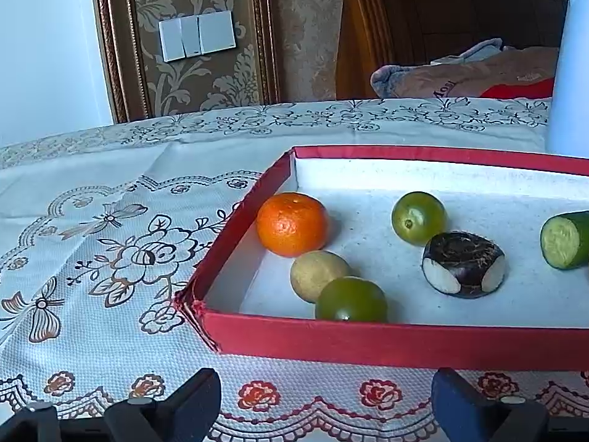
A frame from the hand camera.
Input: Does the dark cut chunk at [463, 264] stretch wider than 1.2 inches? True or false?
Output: true
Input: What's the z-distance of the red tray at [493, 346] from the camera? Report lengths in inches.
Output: about 7.1 inches
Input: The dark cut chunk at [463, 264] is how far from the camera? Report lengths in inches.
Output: about 8.8 inches
